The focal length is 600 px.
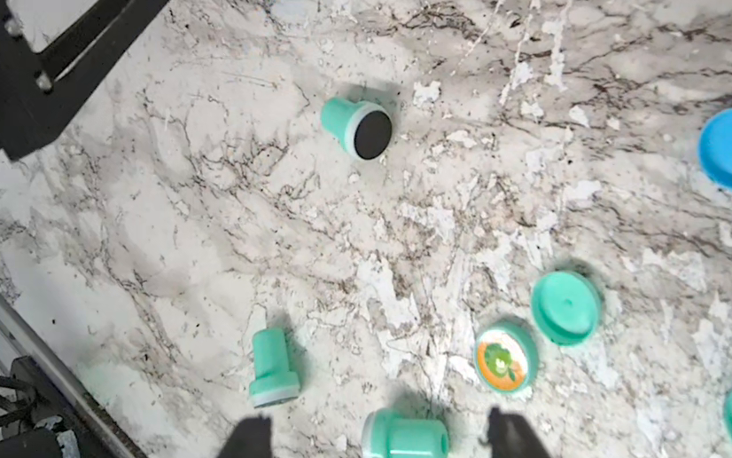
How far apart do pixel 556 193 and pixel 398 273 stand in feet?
0.285

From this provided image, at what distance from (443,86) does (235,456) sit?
210 mm

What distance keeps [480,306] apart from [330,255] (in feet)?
0.284

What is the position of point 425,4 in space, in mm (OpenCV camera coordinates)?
(29, -100, 272)

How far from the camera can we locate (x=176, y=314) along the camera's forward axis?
1.326 feet

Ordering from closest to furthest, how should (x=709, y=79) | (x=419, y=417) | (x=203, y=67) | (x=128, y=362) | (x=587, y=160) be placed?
(x=709, y=79) → (x=587, y=160) → (x=419, y=417) → (x=203, y=67) → (x=128, y=362)

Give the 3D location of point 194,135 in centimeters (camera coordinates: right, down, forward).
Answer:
(-11.1, -5.8, 38.1)

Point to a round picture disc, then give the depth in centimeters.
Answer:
(507, 360), 25.9 centimeters

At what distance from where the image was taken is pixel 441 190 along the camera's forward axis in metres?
0.277

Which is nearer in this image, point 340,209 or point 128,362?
point 340,209

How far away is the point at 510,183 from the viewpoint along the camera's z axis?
256mm

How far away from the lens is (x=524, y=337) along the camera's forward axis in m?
0.257

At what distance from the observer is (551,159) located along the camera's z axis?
245 millimetres

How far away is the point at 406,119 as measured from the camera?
0.284 meters

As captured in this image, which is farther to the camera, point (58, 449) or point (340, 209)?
point (58, 449)

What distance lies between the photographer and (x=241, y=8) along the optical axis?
346mm

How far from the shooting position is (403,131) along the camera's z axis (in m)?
0.286

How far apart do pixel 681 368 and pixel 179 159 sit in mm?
303
